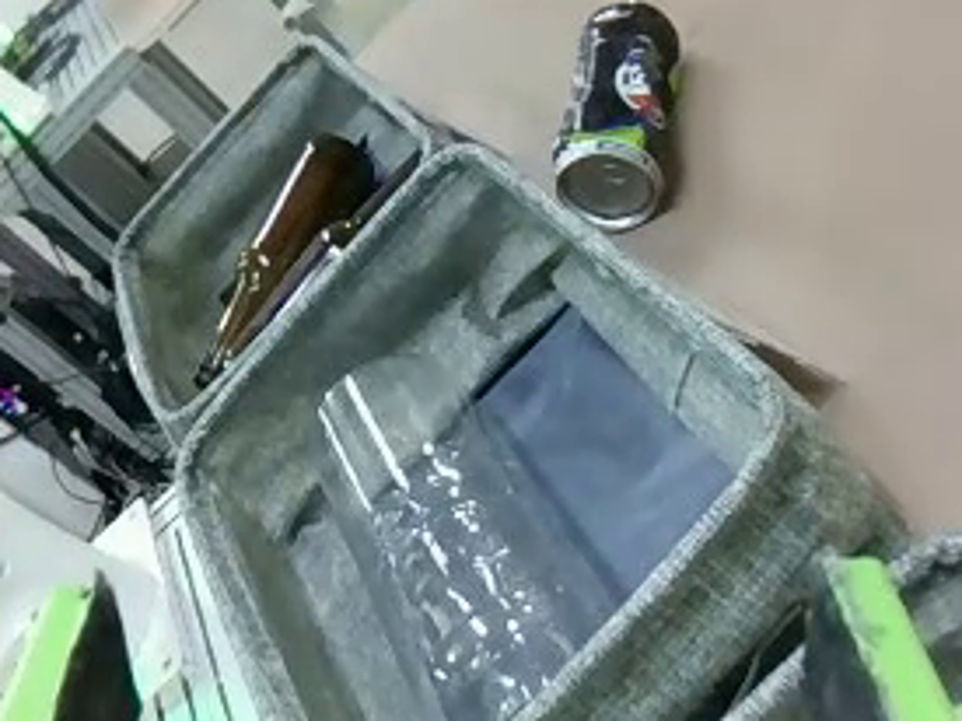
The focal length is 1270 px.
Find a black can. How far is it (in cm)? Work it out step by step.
Pixel: (620, 117)
Opposite edges: (567, 111), (672, 119)
Span in pixels = √((672 - 567)² + (119 - 111)²) = 105 px
True span ≈ 5.5 cm
Distance from the camera = focal length · true span / span in pixels = 1270 · 5.5 / 105 = 66.5 cm
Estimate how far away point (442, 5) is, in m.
1.011
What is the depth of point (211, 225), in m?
0.924
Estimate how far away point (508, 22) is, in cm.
90.5
